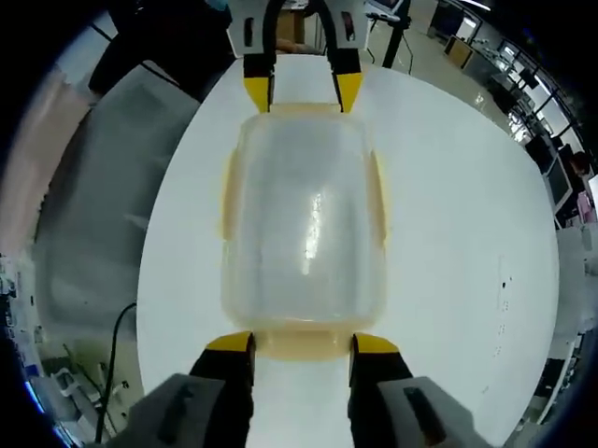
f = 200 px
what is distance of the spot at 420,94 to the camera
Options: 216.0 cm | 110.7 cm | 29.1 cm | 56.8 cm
29.1 cm
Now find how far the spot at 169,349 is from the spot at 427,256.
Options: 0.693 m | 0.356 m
0.356 m
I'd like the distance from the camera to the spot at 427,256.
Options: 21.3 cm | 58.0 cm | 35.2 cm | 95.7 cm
21.3 cm
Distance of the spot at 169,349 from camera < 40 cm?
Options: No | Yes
Yes
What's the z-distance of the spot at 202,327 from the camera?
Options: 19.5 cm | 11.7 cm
19.5 cm
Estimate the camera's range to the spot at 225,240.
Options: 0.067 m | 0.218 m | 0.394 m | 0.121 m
0.218 m
